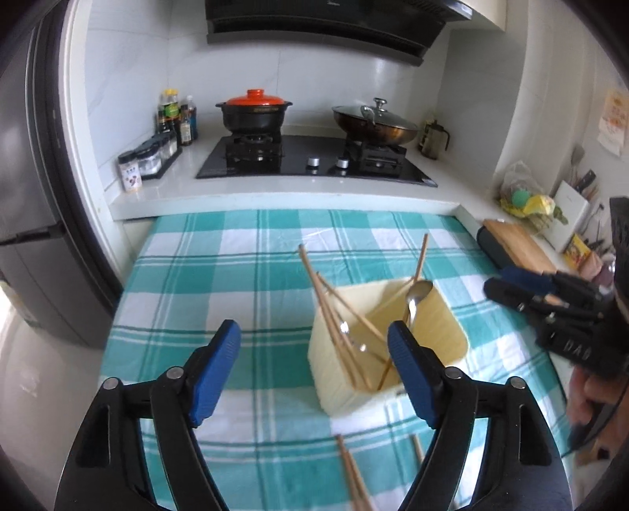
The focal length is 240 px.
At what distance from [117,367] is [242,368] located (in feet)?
0.703

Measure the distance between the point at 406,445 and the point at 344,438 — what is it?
0.089 m

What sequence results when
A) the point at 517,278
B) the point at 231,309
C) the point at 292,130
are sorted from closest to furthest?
the point at 517,278 < the point at 231,309 < the point at 292,130

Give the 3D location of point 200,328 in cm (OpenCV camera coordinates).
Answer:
(-17.7, 10.7, 34.4)

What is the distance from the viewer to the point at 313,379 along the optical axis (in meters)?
0.308

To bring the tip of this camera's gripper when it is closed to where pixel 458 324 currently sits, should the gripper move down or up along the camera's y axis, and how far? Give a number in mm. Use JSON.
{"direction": "down", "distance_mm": 43}

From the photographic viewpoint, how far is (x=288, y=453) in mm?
230

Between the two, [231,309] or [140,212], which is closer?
[231,309]

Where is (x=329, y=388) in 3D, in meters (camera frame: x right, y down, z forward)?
(0.019, 0.140, 0.239)

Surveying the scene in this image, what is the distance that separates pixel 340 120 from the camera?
28.26 inches

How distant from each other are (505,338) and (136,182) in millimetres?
975

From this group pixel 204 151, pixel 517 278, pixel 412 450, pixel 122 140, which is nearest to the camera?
pixel 517 278

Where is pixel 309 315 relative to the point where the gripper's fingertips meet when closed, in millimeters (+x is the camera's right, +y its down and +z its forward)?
(-5, 54, 259)

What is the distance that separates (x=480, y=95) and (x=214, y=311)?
117.2cm

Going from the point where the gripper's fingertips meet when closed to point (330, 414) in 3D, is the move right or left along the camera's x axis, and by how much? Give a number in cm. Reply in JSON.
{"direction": "right", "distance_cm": 2.4}

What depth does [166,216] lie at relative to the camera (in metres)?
0.533

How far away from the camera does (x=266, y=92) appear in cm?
83.7

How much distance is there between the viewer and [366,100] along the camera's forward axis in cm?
91.2

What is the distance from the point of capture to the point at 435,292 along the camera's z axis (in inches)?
11.26

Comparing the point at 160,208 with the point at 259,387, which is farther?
the point at 160,208

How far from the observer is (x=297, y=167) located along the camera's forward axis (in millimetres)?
670

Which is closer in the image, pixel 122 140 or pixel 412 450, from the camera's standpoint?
pixel 412 450

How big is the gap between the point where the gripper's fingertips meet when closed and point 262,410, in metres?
0.222

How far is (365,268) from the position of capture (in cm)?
47.9

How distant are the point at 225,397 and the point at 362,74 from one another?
1.193 meters

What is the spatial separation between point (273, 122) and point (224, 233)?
1.368 feet

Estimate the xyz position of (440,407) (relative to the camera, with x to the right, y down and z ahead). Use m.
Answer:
(0.045, 0.051, 0.065)
